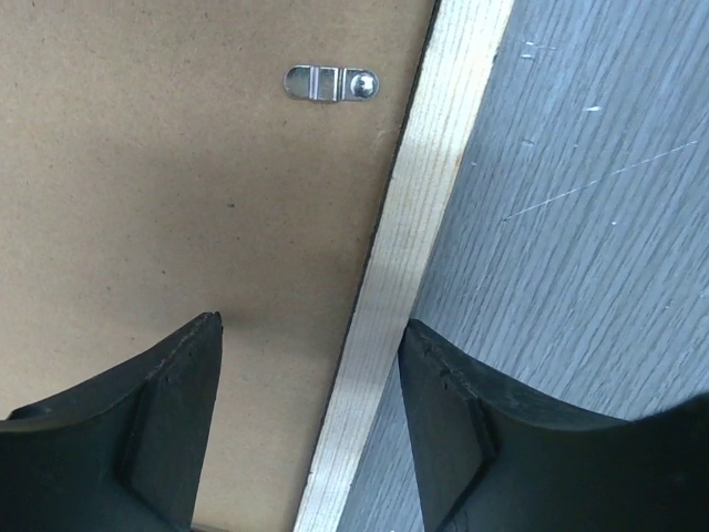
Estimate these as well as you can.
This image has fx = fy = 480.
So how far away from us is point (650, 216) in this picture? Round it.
About 14 centimetres from the camera.
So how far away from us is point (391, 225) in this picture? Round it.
About 13 centimetres from the camera.
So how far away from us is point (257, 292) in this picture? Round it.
About 16 centimetres from the camera.
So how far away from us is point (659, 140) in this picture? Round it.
About 13 centimetres from the camera.
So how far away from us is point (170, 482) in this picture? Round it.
About 9 centimetres from the camera.
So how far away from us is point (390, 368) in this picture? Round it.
About 15 centimetres from the camera.
